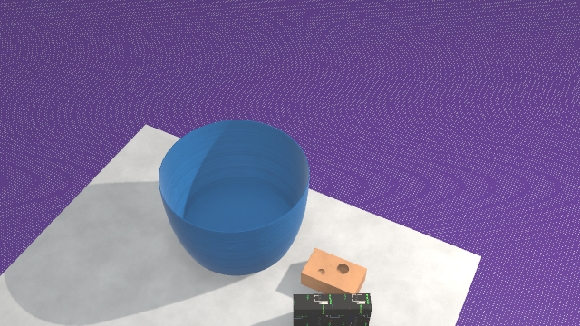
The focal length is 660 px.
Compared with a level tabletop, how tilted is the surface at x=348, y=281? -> ~0 deg.
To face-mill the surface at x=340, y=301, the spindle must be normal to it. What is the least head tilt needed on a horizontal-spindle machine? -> ~90 deg.
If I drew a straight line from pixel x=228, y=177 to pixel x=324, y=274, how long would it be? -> ~29.2 centimeters.
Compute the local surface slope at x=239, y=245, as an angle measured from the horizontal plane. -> ~88 deg.
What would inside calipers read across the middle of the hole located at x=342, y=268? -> ~2.1 centimeters.
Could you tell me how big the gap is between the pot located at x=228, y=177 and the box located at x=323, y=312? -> ~8.1 centimeters.
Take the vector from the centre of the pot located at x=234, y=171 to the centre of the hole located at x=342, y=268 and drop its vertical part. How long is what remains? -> ~21.6 centimeters.
